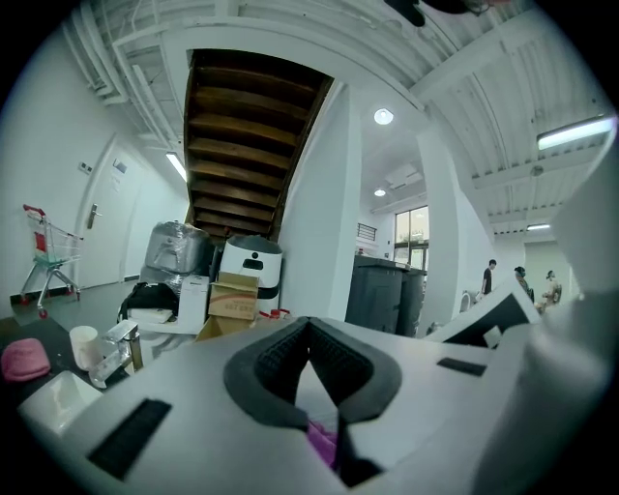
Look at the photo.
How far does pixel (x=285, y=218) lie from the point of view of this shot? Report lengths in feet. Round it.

about 7 ft

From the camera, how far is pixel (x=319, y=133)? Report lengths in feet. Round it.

about 4 ft

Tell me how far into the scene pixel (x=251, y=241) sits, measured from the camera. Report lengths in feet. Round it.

about 4 ft

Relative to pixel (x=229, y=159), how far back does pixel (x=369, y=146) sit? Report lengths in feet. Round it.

about 9 ft

